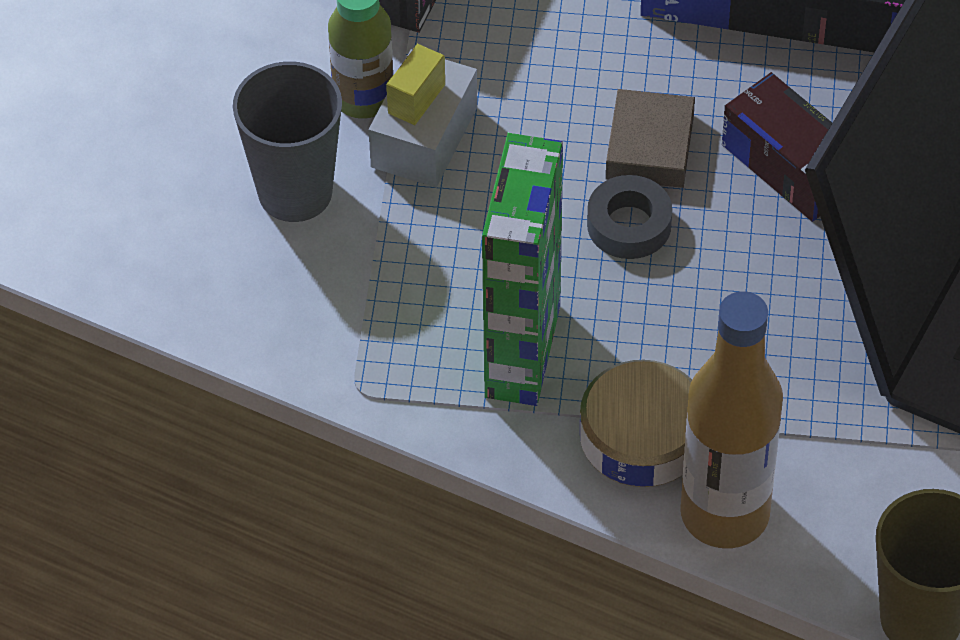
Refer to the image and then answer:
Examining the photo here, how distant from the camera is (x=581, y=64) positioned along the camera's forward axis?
98.52 inches

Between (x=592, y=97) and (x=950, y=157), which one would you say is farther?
(x=592, y=97)

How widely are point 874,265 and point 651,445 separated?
19.0cm

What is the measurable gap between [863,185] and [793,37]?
0.308 metres

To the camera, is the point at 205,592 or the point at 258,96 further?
the point at 205,592

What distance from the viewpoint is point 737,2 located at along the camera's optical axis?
249.2cm

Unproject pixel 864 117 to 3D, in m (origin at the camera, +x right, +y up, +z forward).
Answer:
(0.249, 0.131, 2.212)

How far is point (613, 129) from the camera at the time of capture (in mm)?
2440

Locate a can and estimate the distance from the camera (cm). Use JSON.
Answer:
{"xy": [636, 422], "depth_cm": 228.0}

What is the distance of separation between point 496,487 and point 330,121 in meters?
0.294

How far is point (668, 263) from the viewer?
94.42 inches

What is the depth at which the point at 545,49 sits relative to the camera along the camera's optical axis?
98.86 inches

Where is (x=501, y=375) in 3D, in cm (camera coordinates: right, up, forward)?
(1.5, -3.8, 230.7)

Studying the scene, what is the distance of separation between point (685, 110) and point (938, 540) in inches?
16.04

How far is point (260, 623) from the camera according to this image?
115.49 inches

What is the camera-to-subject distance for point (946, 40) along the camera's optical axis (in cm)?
229.6

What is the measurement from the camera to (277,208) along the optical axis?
7.919 ft

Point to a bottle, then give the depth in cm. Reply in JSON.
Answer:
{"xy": [732, 431], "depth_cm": 215.3}

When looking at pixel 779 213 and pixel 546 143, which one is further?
pixel 779 213
